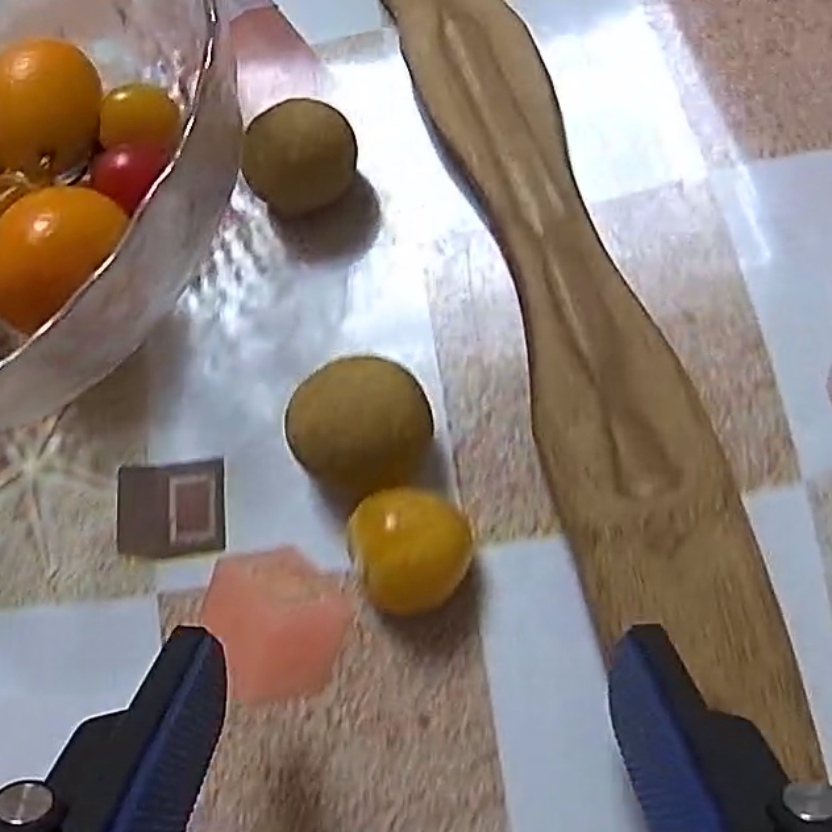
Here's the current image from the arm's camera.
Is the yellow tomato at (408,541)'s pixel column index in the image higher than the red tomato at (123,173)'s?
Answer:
yes
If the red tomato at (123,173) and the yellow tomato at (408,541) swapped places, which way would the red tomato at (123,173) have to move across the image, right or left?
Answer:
right
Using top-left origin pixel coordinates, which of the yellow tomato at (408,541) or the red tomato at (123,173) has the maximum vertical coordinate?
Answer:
the yellow tomato
